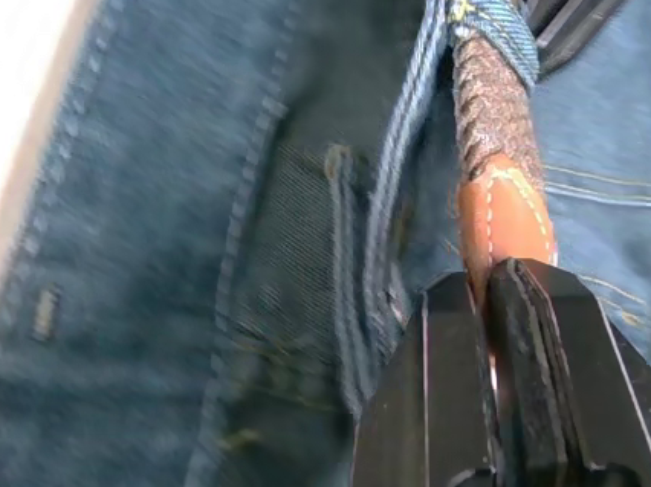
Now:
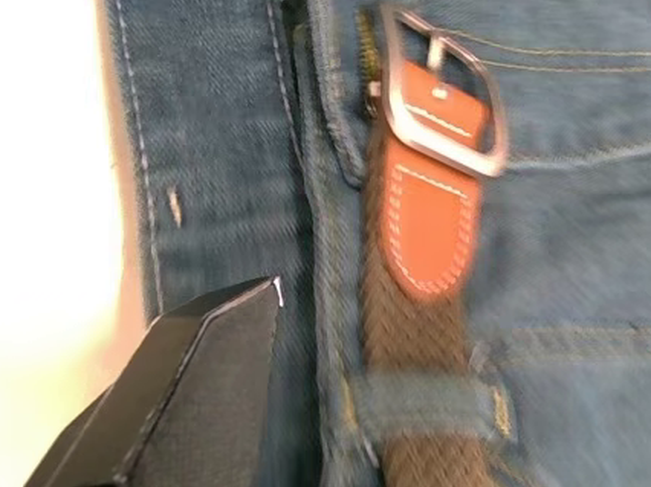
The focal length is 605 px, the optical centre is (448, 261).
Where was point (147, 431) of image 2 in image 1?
on the gripper
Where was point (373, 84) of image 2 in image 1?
moved
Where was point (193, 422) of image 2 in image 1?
on the gripper
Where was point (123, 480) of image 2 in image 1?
on the gripper
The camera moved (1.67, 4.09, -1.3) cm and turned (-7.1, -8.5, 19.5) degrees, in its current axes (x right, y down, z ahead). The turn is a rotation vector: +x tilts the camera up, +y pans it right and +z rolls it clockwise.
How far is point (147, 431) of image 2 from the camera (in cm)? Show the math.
Match in image 1: it moves with the camera, so can't triangulate
Depth ≈ 6.1 cm
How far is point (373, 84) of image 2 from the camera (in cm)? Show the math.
Match in image 1: it moved, so can't triangulate
Depth ≈ 13.4 cm
